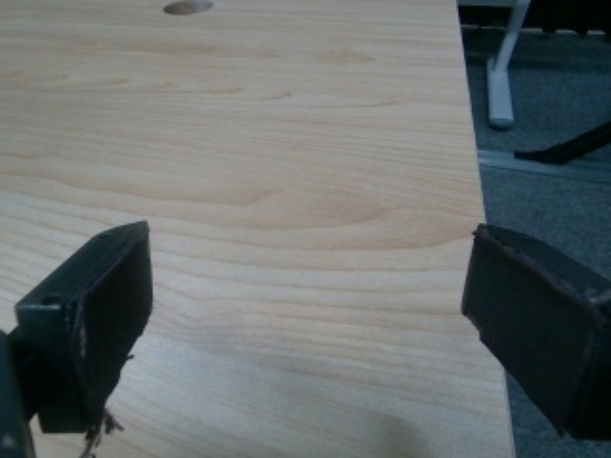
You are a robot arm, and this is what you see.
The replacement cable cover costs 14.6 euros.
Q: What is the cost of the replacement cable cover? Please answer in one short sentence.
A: The replacement cable cover costs 14.6 euros.
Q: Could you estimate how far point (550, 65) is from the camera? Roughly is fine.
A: Approx. 172 centimeters.
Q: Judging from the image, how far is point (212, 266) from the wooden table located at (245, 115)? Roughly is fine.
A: Approx. 12 centimeters.
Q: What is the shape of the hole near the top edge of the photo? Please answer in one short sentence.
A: The hole is round.
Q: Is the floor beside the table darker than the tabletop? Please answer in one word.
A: Yes
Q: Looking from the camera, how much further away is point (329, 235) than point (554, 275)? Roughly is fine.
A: Approx. 10 centimeters.
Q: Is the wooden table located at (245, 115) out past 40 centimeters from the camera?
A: No.
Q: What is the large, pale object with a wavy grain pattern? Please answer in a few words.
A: A wooden tabletop
